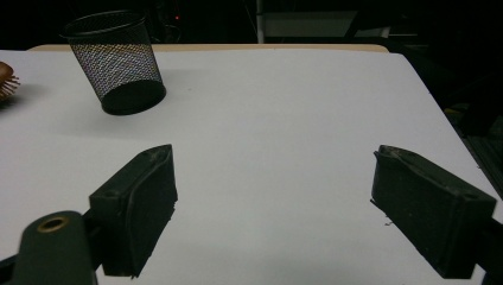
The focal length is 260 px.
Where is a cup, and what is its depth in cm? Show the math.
Position in the image: (107, 38)
Edges: (85, 72), (152, 52)
Apparent size = √((152 - 85)² + (72 - 52)²) = 70 px
Physical size ≈ 7.5 cm
Depth = focal length × physical size / apparent size = 260 × 7.5 / 70 = 27.9 cm
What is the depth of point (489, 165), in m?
1.014
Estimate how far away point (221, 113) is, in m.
0.301
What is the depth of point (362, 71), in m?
0.354
